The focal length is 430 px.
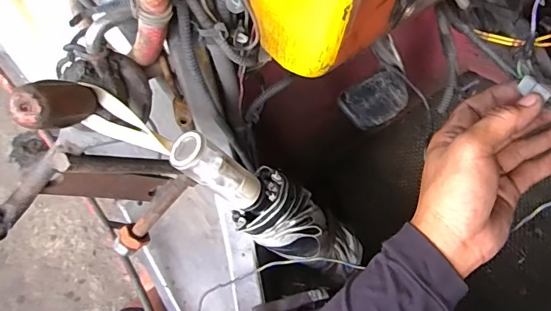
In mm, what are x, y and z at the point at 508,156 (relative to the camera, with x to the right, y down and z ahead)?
(190, 0, 341)

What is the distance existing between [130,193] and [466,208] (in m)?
0.342

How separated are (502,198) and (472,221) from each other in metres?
0.061

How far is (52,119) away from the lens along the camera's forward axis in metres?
0.252

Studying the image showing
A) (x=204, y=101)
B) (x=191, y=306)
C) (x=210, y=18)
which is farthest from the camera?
(x=191, y=306)

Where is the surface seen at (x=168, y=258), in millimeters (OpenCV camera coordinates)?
(-171, 167, 709)

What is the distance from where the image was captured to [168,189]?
0.487 meters

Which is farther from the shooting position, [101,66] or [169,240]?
[169,240]

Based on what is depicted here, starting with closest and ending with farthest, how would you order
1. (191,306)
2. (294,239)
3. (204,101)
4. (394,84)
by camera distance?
(204,101) < (294,239) < (394,84) < (191,306)

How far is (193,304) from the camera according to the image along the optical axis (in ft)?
2.180

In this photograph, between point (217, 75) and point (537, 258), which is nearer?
point (217, 75)

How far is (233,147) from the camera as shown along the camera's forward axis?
411 mm

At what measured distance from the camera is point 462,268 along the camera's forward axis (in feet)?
0.954

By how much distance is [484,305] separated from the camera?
1.815 ft

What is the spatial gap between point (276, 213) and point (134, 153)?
0.139 metres

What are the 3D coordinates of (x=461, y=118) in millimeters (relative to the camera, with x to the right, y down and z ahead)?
(152, -30, 346)

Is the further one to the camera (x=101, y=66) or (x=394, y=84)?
(x=394, y=84)

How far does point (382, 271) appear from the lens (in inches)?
11.43

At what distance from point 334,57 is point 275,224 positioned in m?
0.186

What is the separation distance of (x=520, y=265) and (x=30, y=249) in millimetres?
1270

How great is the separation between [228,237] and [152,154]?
0.344 ft

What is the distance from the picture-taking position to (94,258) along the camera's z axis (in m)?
1.311

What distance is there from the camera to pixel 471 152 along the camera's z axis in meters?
0.283
